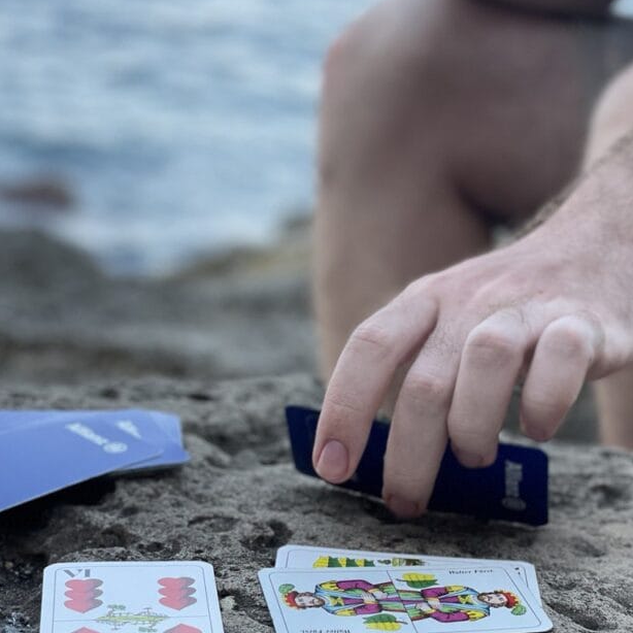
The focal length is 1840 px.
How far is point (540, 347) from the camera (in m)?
0.605
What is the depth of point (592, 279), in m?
0.646
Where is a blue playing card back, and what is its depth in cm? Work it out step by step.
Pixel: (452, 481)
Opposite edges: (292, 441), (547, 498)
Size in pixels = √((547 - 292)² + (498 - 441)²) = 261 px
True size ≈ 9.6 cm
Distance from the camera = focal length × true size / size in pixels = 1840 × 9.6 / 261 = 67.7 cm
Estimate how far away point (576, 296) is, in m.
0.635
